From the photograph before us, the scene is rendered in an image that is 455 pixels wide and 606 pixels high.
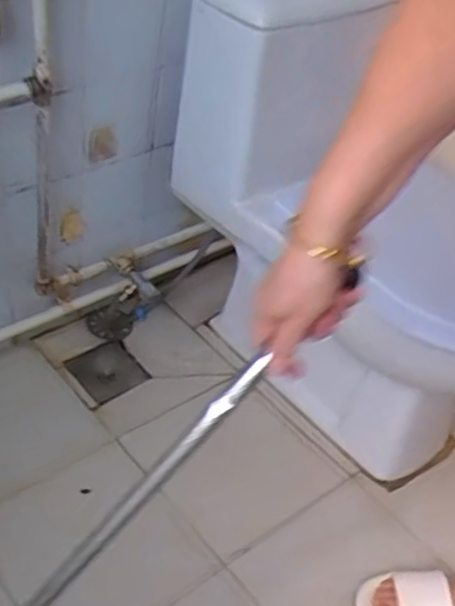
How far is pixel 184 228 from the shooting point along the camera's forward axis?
4.890 ft

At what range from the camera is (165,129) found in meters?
1.32

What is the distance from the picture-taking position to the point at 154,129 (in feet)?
4.27

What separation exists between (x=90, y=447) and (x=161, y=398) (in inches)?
7.01

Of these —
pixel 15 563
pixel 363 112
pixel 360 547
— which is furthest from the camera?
pixel 360 547

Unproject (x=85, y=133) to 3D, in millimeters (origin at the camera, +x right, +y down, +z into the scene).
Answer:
(-237, -276, 1170)

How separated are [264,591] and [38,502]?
0.40m

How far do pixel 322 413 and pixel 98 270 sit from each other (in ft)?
1.67

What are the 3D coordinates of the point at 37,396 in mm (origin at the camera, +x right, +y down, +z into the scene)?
(-361, 179, 1285)

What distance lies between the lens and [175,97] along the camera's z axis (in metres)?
1.29

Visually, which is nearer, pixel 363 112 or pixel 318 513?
pixel 363 112

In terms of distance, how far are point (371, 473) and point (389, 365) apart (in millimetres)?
260

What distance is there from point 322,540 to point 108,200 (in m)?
0.73

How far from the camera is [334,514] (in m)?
1.20

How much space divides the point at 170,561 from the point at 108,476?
0.651ft

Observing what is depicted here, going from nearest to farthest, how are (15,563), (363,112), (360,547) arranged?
(363,112) → (15,563) → (360,547)

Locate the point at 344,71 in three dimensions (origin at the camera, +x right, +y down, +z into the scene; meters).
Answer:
(0.191, -0.382, 1.240)

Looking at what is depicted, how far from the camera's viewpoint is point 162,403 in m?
1.33

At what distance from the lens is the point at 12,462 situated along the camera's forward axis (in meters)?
1.18

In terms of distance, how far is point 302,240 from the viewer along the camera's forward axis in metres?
0.55

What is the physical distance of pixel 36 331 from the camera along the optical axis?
1.35 m

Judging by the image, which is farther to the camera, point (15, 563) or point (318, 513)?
point (318, 513)

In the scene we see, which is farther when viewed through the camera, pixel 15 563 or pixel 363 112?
pixel 15 563
